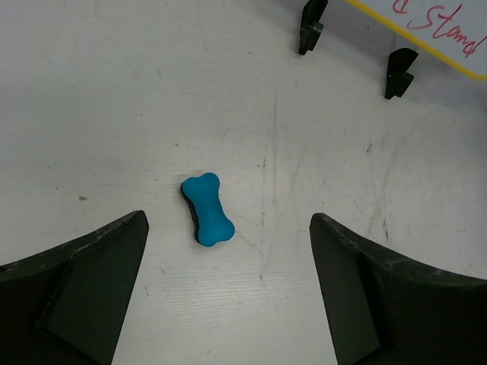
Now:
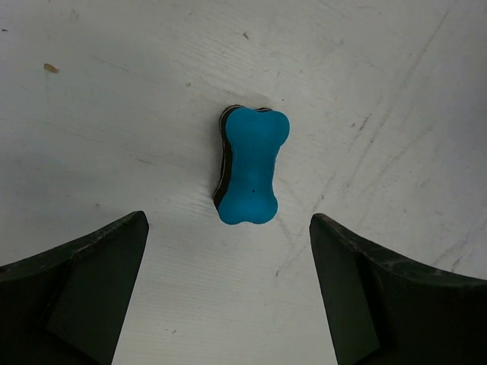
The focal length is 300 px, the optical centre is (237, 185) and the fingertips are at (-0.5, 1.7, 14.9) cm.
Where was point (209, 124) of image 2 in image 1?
[175, 196]
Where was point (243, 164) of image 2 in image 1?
[201, 208]
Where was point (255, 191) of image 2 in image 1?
[216, 220]
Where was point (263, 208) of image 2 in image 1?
[226, 229]
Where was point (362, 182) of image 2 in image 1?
[283, 195]
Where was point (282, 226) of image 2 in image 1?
[247, 241]
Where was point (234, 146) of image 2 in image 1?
[192, 199]
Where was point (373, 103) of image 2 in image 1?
[263, 150]
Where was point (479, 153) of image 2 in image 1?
[345, 151]
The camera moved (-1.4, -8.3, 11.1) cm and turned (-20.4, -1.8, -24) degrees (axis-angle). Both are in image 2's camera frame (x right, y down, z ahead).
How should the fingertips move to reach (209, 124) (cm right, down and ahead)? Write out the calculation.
Match in image 1: (175, 196)
Lens distortion: small
With the camera's turn undone = (175, 196) rotated by (20.4, 1.8, 24) degrees = (205, 63)
Disparity in y = 63 - 124 = -61 px
Pixels from centre = 63 - 185 = -122 px
Depth = (focal length · move down - pixels from centre · move ahead) / disparity = (300 · (-8.3) - (-122) · 11.1) / (-61) = (-2490 - (-1354.2)) / (-61) = -1135.8 / (-61) = 18.6 cm
Right of the camera = (x - centre x) · depth / focal length = (209 - 237) · 18.6 / 300 = -1.7 cm
Down from the camera = (y - centre y) · depth / focal length = (124 - 185) · 18.6 / 300 = -3.8 cm
Offset = (right, down, depth) - fingertips = (-1.7, -3.8, 18.6) - (-0.5, 1.7, 14.9) = (-1.2, -5.5, 3.7) cm
Between the fingers? no
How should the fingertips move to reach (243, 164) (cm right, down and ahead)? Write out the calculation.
Match in image 1: (201, 208)
Lens distortion: small
With the camera's turn undone = (201, 208) rotated by (20.4, 1.8, 24) degrees = (225, 86)
Disparity in y = 86 - 164 = -78 px
Pixels from centre = 86 - 185 = -99 px
Depth = (focal length · move down - pixels from centre · move ahead) / disparity = (300 · (-8.3) - (-99) · 11.1) / (-78) = (-2490 - (-1098.9)) / (-78) = -1391.1 / (-78) = 17.8 cm
Right of the camera = (x - centre x) · depth / focal length = (243 - 237) · 17.8 / 300 = 0.4 cm
Down from the camera = (y - centre y) · depth / focal length = (164 - 185) · 17.8 / 300 = -1.2 cm
Offset = (right, down, depth) - fingertips = (0.4, -1.2, 17.8) - (-0.5, 1.7, 14.9) = (0.9, -2.9, 2.9) cm
Between the fingers? no
